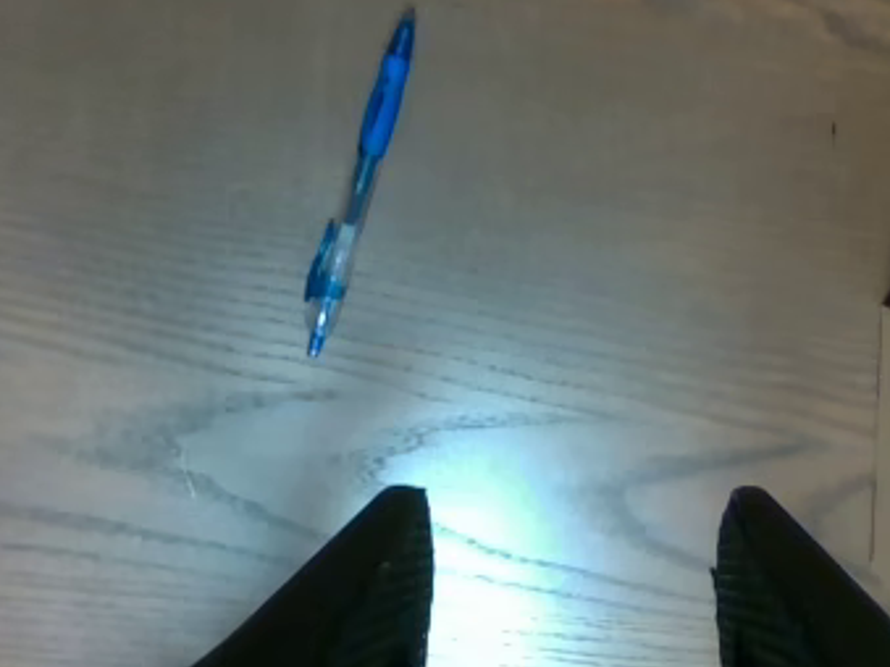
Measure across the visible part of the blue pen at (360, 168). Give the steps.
Physical size ≈ 14.8 cm
Endpoints: (307, 352), (407, 9)
Size in pixels = √((407 - 307)² + (352 - 9)²) = 357 px
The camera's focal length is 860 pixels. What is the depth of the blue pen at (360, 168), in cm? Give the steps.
Distance from the camera = focal length · physical size / size in pixels = 860 · 14.8 / 357 = 35.7 cm
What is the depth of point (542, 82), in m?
0.354
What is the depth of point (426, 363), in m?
0.369
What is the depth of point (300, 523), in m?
0.374
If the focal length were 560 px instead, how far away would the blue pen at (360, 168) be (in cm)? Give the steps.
Distance from the camera = focal length · physical size / size in pixels = 560 · 14.8 / 357 = 23.2 cm
